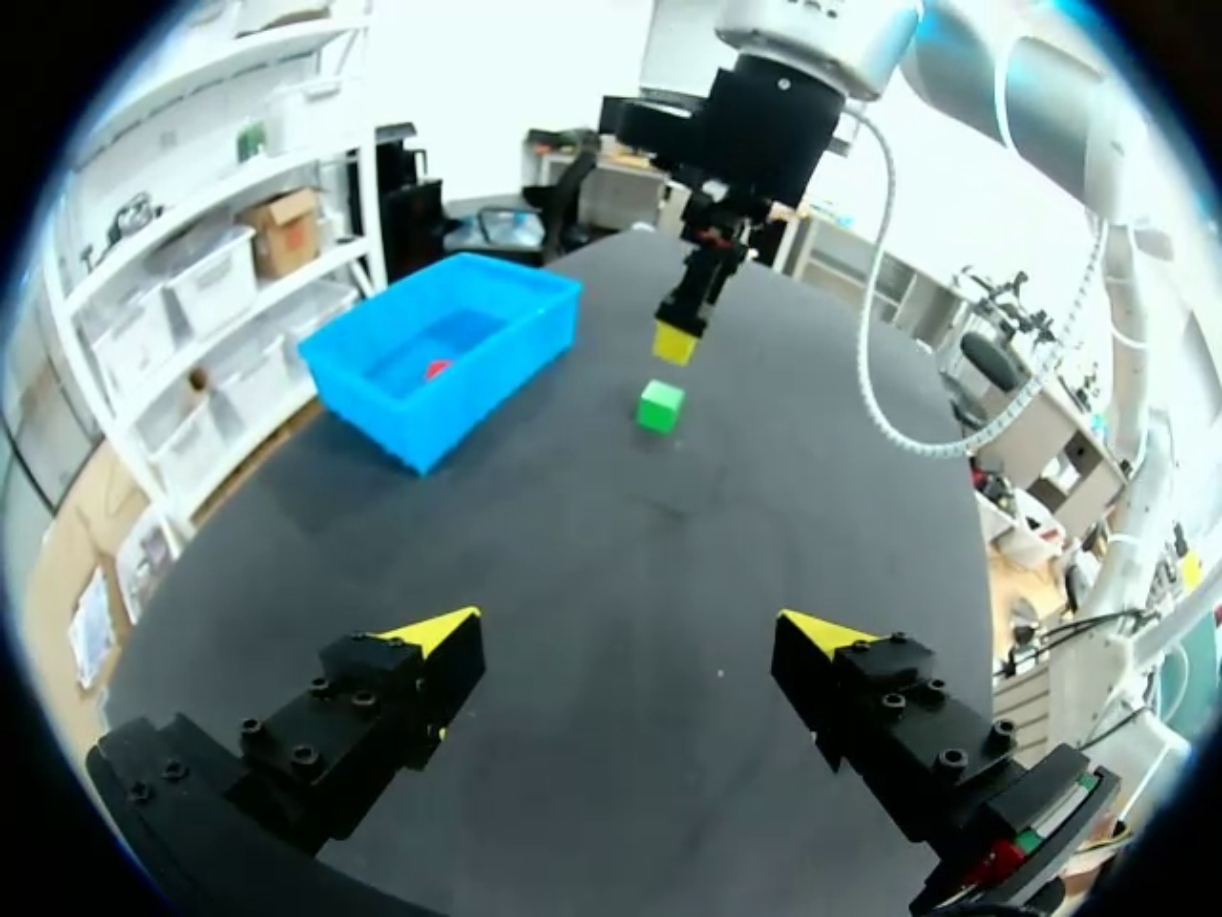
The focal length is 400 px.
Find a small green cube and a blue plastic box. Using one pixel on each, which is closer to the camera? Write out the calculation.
Small green cube: at (659, 409), depth ≈ 32.9 cm
Blue plastic box: at (493, 316), depth ≈ 42.2 cm
Depths: 32.9 < 42.2
Closer to the camera: small green cube
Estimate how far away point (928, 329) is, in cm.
207.1
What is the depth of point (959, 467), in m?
0.41
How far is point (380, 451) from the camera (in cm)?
28.1
